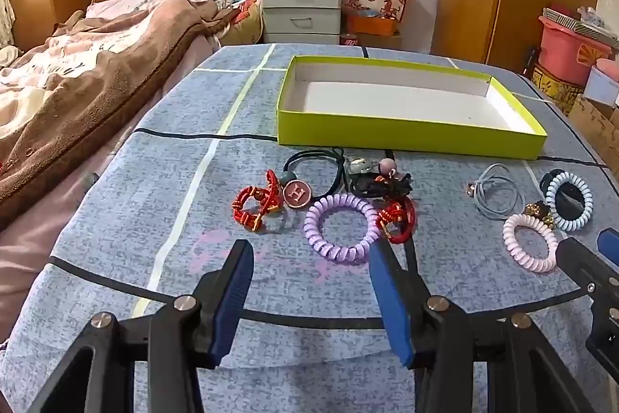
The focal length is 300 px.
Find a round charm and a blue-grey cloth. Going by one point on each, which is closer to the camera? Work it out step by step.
Round charm: at (296, 194), depth: about 20.8 cm
Blue-grey cloth: at (291, 395), depth: about 11.0 cm
Compare the depths: 11.0 < 20.8
Answer: blue-grey cloth
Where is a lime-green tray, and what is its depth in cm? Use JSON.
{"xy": [333, 100], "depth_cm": 32.2}
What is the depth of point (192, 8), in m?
0.845
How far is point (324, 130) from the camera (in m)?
0.244
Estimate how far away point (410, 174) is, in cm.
21.1
